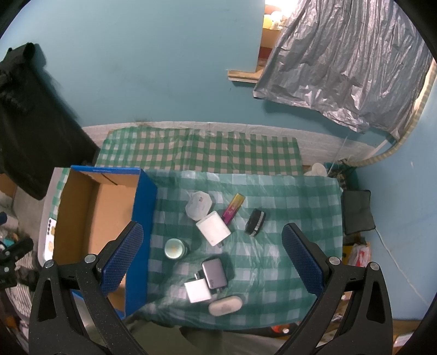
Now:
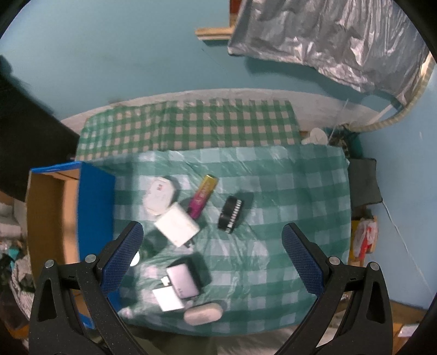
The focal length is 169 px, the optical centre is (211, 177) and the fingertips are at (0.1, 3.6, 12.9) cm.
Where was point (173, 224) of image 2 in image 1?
[211, 228]
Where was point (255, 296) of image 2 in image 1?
[268, 291]
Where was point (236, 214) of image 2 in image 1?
[260, 222]
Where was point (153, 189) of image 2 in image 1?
[195, 200]
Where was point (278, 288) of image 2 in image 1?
[286, 285]
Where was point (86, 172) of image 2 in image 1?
[141, 178]
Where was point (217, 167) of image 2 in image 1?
[244, 188]
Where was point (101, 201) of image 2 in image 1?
[147, 205]
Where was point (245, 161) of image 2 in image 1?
[264, 185]
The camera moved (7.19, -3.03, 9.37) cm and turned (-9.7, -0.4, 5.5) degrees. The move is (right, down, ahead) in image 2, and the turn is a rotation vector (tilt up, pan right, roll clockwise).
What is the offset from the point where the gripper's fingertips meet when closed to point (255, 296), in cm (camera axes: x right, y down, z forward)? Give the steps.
Same point in image 1: (268, 291)
Lens distortion: large, but it mostly cancels out here
Without the rotation = (268, 291) rotated by (9.7, 0.4, -5.5) degrees = (273, 248)
Disparity in y = 248 − 296 = -48 px
Pixels from centre = 248 − 177 = 71 px
Depth = (focal length × move down − pixels from centre × move ahead) ÷ disparity = (169 × (-3.03) − 71 × 9.37) ÷ (-48) = (-512.07 − 665.27) ÷ (-48) = -1177.34 ÷ (-48) = 24.5 cm
Right of the camera ≈ 8.1 cm
Down from the camera ≈ 21.9 cm
Offset = (right, down, depth) − fingertips = (8.1, 21.9, 24.5) − (0.1, 3.6, 12.9) = (8.0, 18.3, 11.6) cm
Between the fingers? no
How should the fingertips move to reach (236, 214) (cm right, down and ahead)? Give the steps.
Same point in image 1: (260, 222)
Lens distortion: too large to triangulate
Estimated depth ≈ 23.8 cm
Right of the camera ≈ 3.6 cm
Down from the camera ≈ 5.4 cm
Offset = (right, down, depth) − fingertips = (3.6, 5.4, 23.8) − (0.1, 3.6, 12.9) = (3.5, 1.8, 10.9) cm
Between the fingers? no
